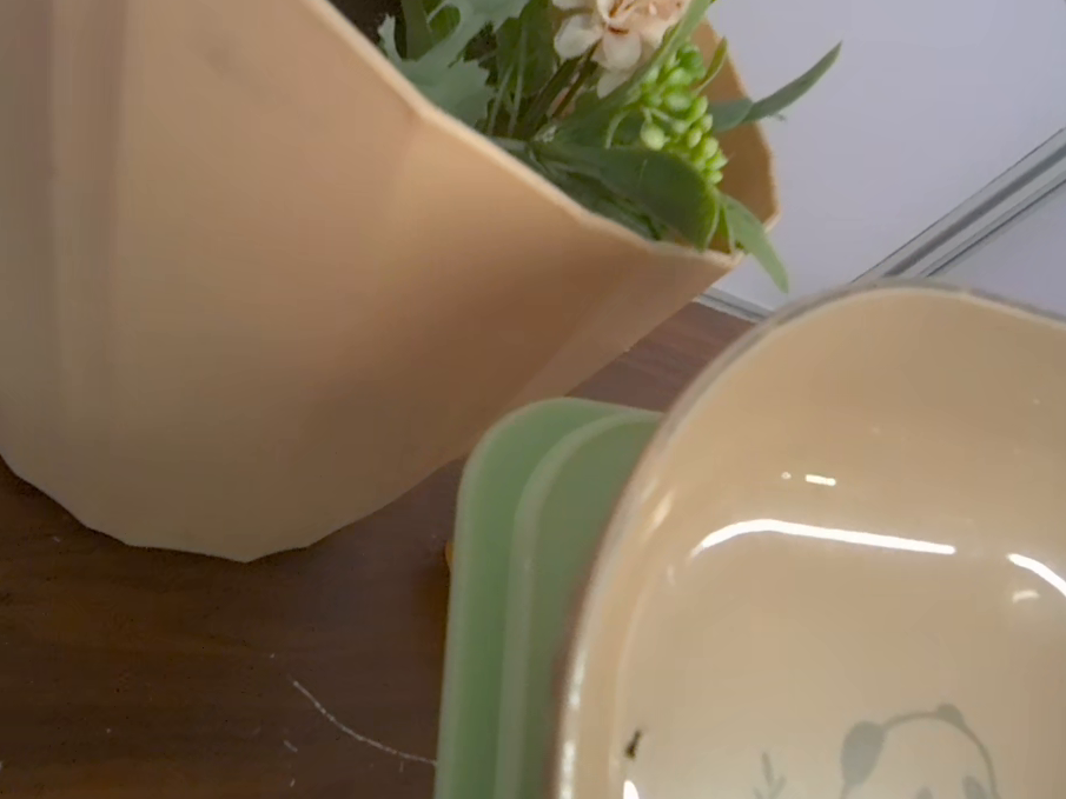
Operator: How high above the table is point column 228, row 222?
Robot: 14.4 cm.
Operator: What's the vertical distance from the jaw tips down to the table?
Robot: 15.6 cm.
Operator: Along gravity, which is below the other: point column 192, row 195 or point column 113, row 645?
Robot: Point column 113, row 645.
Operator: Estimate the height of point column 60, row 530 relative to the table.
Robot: 0.0 cm.
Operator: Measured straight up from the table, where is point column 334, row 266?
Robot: 15.0 cm.
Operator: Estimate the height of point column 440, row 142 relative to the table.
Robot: 18.1 cm.
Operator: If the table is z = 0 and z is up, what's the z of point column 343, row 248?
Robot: 15.4 cm.
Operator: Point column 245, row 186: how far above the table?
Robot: 15.3 cm.
